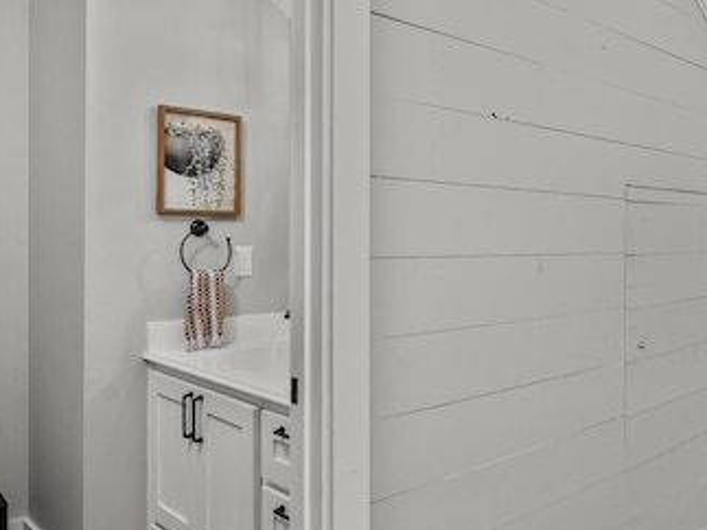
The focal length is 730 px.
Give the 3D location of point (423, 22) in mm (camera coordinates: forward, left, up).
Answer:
(1591, -157, 535)

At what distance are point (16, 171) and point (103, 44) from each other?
760 millimetres

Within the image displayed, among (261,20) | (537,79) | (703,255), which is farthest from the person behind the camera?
(261,20)

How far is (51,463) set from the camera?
9.34 feet

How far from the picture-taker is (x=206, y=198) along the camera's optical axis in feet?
9.19

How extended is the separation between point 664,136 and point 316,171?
1.36 metres

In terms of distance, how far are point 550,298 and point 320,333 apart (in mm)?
713

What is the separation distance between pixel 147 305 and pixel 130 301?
7 cm

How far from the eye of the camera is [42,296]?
2924 mm

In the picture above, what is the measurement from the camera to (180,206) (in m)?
2.73

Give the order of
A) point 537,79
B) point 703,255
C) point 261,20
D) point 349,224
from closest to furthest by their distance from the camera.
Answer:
point 349,224
point 537,79
point 703,255
point 261,20

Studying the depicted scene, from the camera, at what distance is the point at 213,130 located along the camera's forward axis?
2811 millimetres

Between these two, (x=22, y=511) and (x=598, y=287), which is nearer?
(x=598, y=287)

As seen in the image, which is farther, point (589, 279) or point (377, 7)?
point (589, 279)

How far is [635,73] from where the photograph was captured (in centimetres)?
213

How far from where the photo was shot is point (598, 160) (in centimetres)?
199

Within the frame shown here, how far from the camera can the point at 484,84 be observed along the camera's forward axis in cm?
170

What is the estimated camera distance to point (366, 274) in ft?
4.89

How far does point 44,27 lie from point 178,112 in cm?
62

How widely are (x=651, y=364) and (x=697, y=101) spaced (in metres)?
0.95

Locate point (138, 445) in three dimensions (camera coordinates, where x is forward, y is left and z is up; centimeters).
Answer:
(267, 71, -61)

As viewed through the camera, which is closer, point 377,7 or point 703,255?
point 377,7

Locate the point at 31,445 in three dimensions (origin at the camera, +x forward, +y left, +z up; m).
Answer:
(3.06, 1.19, -0.68)
